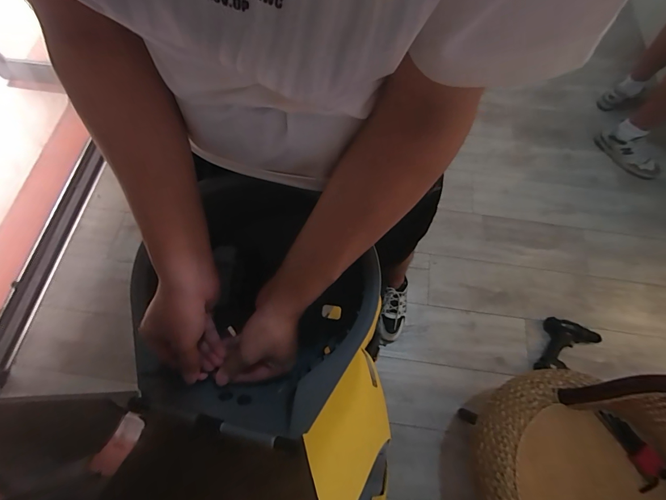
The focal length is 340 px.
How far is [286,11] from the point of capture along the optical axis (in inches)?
7.11

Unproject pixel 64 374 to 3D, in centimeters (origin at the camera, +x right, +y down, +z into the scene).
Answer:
(-89.3, 41.2, 118.3)

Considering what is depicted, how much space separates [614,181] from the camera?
135.1cm

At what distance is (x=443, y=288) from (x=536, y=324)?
332 mm

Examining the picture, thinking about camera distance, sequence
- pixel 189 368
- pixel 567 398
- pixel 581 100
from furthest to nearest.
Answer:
1. pixel 581 100
2. pixel 567 398
3. pixel 189 368

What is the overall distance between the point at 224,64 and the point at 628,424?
109.2cm

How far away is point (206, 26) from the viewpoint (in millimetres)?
201

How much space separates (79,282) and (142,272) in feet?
3.590

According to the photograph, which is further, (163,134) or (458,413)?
(458,413)

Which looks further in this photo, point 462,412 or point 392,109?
point 462,412

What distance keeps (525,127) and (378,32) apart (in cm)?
172.3

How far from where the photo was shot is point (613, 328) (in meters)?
1.163

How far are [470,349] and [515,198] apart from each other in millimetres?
650

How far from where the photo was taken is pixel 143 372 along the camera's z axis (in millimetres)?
395

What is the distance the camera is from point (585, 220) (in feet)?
4.316

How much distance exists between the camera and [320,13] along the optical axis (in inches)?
6.77

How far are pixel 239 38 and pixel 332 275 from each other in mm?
224

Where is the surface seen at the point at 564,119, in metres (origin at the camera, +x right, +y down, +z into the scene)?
(1.055, -0.595, 1.524)

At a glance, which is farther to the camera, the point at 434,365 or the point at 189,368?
the point at 434,365

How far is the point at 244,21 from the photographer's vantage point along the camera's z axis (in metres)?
0.192

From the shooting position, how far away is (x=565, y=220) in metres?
1.319

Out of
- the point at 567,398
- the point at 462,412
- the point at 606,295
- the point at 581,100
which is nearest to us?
the point at 567,398

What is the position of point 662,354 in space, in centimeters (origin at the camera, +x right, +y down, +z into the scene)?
(108.7, 34.4, 113.4)
